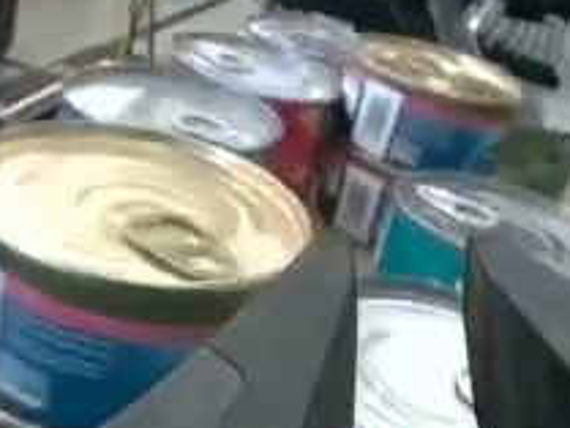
camera-to-point 440,151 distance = 40.3 cm.
camera-to-point 39,151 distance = 23.4 cm.
camera-to-point 557,167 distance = 52.1 cm.
camera-to-point 375,413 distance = 21.2 cm.
